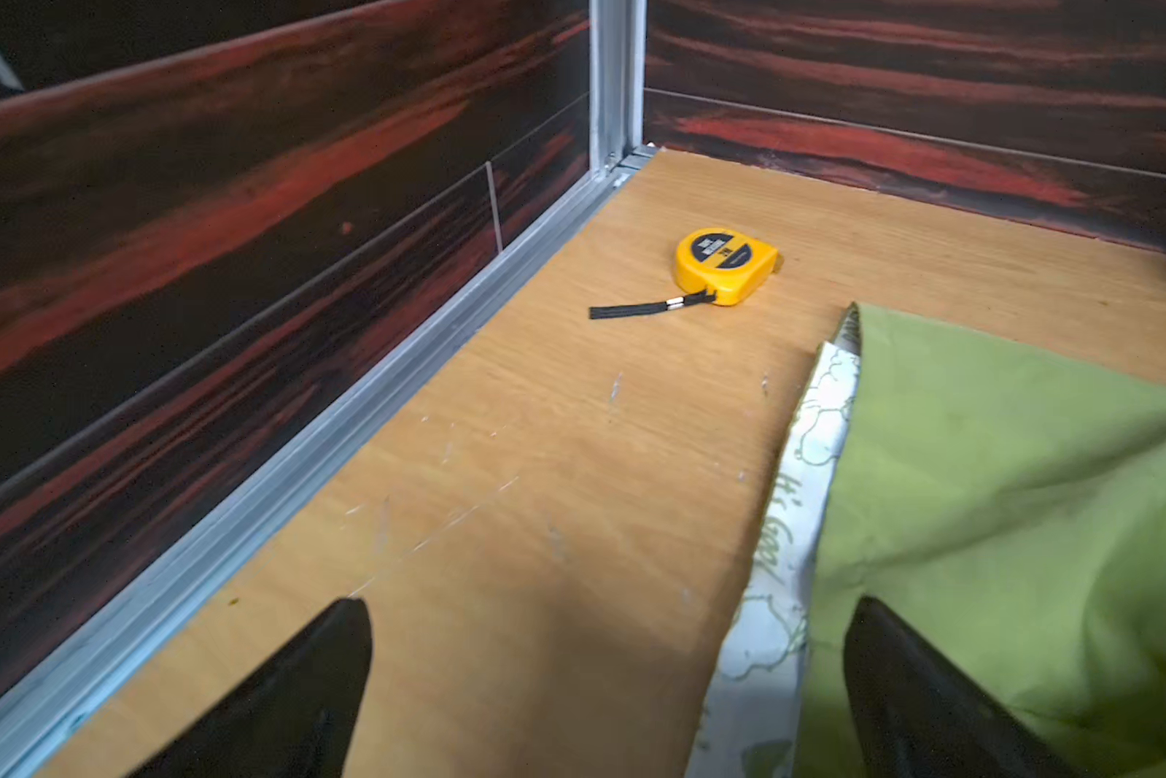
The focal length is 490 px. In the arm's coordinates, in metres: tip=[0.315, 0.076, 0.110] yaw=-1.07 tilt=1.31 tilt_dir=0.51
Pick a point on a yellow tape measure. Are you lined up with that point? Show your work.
Yellow tape measure: at (724, 266)
Going straight down, the gripper lands at: (601, 763)
Offset right in the image ≈ 0.083 m
Offset up in the image ≈ 0.236 m
Image right, in the arm's axes = (cos(yaw), sin(yaw)) = (cos(-1.07), sin(-1.07)) = (0.480, -0.877)
Image up, in the arm's axes = (-sin(yaw), cos(yaw)) = (0.877, 0.480)
Move = offset right × image right + offset up × image up = 0.083 × (0.480, -0.877) + 0.236 × (0.877, 0.480) = (0.247, 0.040) m
Goal = tip + move = (0.315, 0.076) + (0.247, 0.040) = (0.562, 0.116) m
Distance to move = √(0.247² + 0.040²) = 0.250 m
Lined up (within 0.02 m)? 0.250 ≥ 0.02, so no
